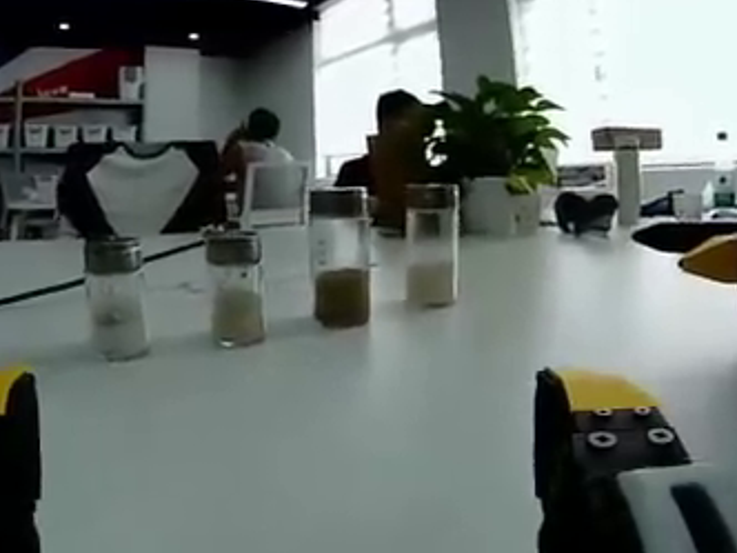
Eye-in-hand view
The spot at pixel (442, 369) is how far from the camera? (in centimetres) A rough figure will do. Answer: 32 centimetres
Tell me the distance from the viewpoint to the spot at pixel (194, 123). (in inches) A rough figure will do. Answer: 188 inches
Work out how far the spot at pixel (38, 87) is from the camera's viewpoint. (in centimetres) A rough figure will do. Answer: 380 centimetres
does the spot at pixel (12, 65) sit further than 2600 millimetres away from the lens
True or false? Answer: true
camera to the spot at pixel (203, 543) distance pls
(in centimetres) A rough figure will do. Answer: 15 centimetres
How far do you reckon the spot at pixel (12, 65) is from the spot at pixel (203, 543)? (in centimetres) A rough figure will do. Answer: 558 centimetres
